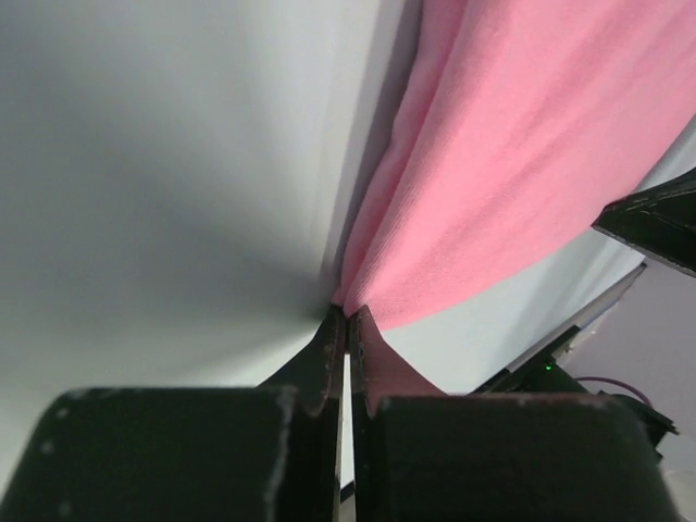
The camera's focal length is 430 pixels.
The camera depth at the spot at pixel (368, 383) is 82 millimeters.
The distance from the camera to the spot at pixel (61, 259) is 81 millimeters.
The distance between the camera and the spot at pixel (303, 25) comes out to 83 millimeters.
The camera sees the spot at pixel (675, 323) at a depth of 676 millimeters.
